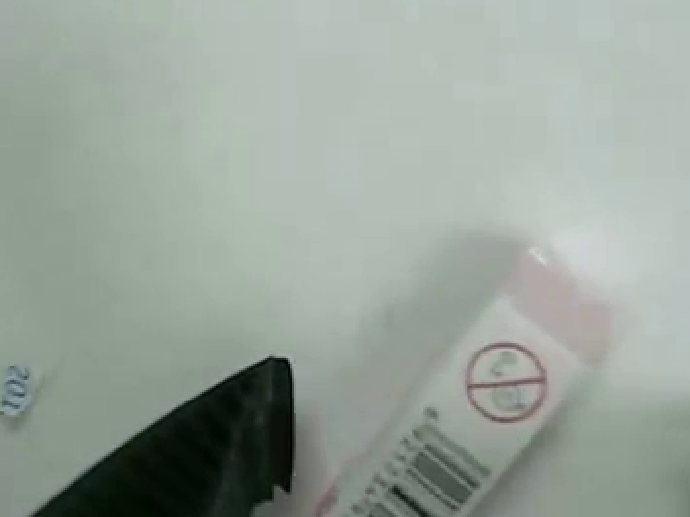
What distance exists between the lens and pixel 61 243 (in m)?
0.153

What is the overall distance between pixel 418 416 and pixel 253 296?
35 mm

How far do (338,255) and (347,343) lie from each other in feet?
0.046

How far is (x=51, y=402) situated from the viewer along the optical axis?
15.6cm

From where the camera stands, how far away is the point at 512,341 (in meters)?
0.120

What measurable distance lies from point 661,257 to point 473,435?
3.6 centimetres

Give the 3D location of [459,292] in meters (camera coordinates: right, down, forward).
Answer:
(0.017, 0.005, 0.132)

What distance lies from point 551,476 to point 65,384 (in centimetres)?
8.4

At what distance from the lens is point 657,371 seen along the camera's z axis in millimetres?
125

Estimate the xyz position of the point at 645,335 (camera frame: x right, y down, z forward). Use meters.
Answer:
(0.043, 0.011, 0.126)

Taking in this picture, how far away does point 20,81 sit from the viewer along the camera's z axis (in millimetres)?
149

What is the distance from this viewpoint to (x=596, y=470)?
12.9cm

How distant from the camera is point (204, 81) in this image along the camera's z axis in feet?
0.457

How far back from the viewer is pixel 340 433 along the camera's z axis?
0.455 feet

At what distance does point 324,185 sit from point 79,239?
4.4 centimetres

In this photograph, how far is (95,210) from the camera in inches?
5.78

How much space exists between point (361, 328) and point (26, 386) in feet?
0.208

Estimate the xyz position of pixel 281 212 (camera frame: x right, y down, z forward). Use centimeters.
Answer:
(-1.0, -0.7, 13.8)
